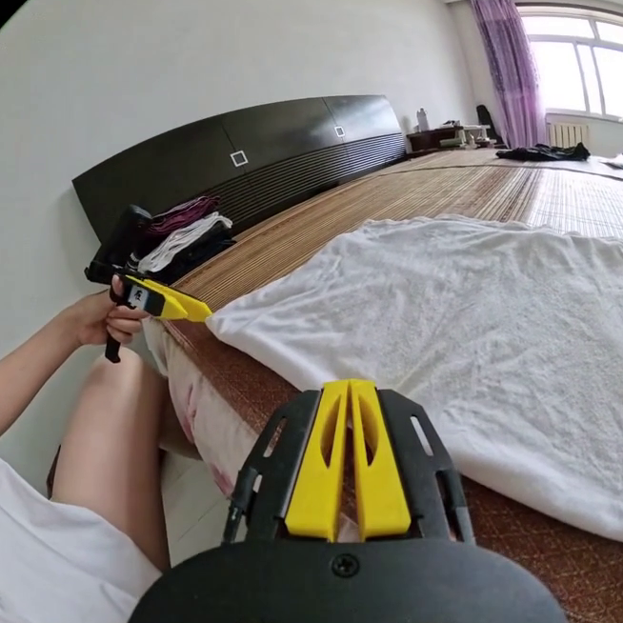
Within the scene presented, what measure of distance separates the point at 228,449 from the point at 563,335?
33.4cm

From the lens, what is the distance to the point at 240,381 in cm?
28.0

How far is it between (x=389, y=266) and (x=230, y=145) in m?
1.350

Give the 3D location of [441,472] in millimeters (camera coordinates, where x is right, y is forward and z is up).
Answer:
(36, 61, -45)

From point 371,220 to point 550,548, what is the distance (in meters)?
0.611

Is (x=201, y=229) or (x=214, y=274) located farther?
(x=201, y=229)

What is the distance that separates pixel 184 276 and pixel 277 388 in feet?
2.158

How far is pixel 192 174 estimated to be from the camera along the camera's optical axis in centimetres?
119.4

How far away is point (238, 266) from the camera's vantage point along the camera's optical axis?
2.155 ft

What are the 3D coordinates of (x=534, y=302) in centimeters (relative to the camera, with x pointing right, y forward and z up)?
(21.5, 20.5, 1.7)

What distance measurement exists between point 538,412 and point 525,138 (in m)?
4.615

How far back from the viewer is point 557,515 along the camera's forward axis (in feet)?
0.233

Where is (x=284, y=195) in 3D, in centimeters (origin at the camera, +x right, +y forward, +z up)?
(-16.6, 148.6, 66.2)

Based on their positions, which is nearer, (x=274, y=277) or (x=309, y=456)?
(x=309, y=456)

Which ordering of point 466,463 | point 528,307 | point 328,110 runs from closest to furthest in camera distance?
point 466,463
point 528,307
point 328,110

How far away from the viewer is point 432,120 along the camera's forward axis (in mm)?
2404

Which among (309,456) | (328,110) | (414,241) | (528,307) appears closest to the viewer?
(309,456)

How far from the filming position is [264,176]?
140.6cm

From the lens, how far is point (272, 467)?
0.070 m

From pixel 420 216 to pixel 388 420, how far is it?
0.511 metres

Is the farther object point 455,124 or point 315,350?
point 455,124

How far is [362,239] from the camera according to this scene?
0.487m

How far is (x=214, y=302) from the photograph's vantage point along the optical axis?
0.513 m
